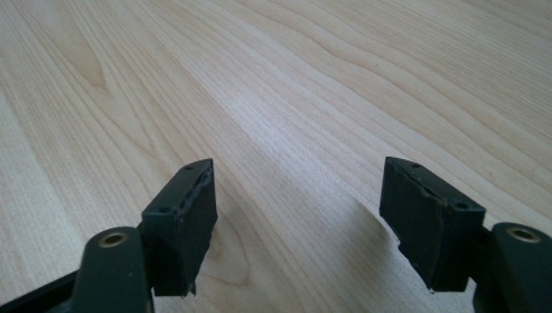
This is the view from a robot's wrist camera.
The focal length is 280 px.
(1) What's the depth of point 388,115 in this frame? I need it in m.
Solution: The depth is 0.138 metres.
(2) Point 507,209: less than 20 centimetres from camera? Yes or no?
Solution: Yes
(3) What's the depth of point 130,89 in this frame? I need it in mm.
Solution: Roughly 141 millimetres.
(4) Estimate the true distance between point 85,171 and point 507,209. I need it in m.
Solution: It comes to 0.175 metres.
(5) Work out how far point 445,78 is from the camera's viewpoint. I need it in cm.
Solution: 15.1 centimetres from the camera.
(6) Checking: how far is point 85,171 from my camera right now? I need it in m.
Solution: 0.117 metres, roughly.
